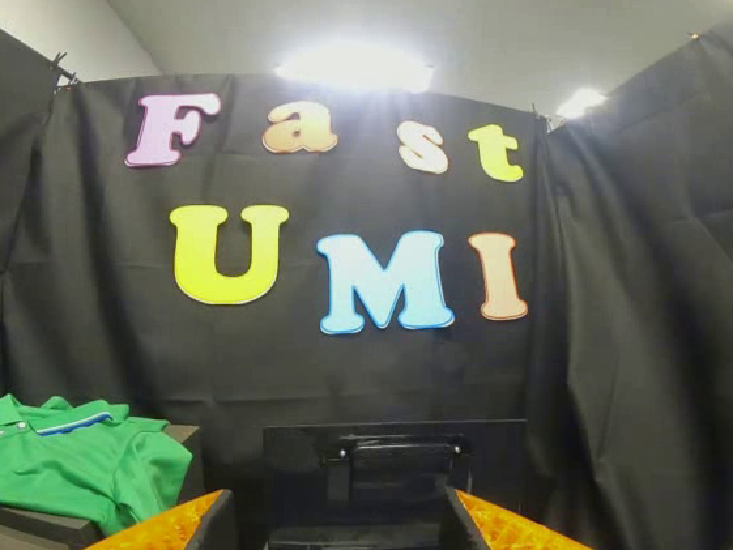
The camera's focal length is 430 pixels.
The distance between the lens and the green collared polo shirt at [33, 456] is 25 cm.
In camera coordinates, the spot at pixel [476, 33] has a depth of 247 cm.
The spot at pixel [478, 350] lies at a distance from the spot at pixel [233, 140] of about 105 cm.
